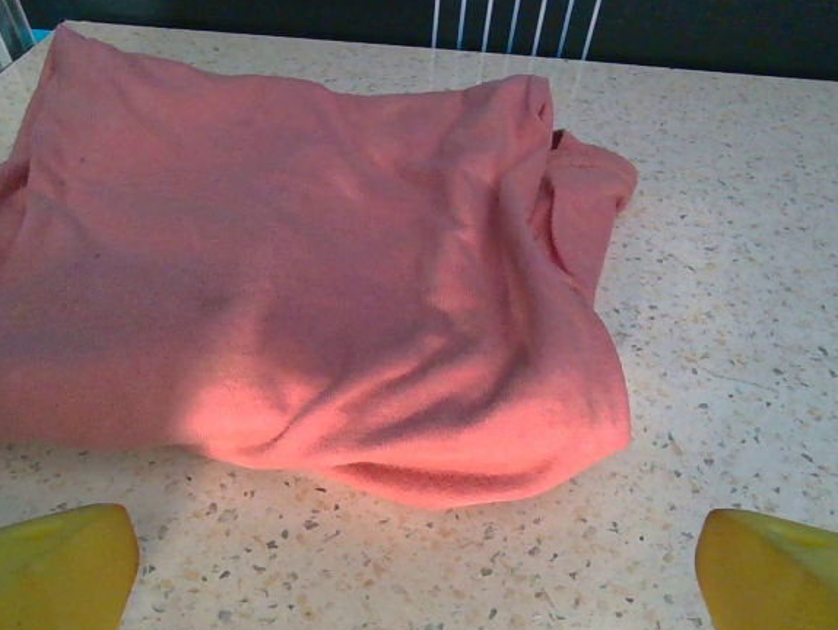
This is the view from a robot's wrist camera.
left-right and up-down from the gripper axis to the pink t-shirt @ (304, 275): left: 3.8 centimetres, up: 0.2 centimetres
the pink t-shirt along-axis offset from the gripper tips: 11.4 centimetres
